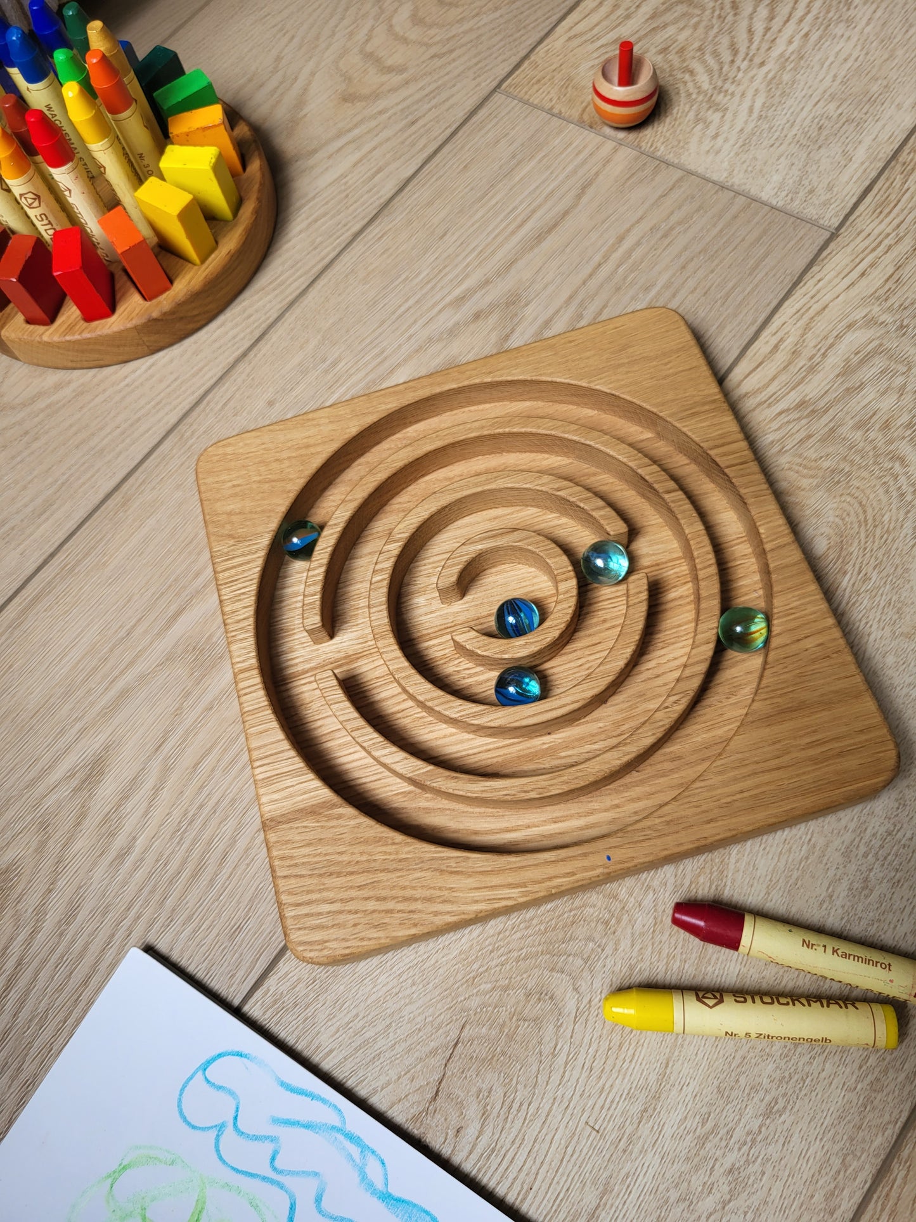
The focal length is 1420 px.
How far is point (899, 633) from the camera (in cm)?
47.9
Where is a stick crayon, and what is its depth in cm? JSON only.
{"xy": [756, 1016], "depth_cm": 42.8}
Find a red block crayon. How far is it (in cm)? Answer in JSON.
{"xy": [82, 274], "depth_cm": 52.6}
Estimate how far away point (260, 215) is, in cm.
56.9
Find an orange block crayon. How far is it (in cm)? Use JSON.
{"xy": [135, 254], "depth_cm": 53.0}
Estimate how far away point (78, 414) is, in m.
0.558
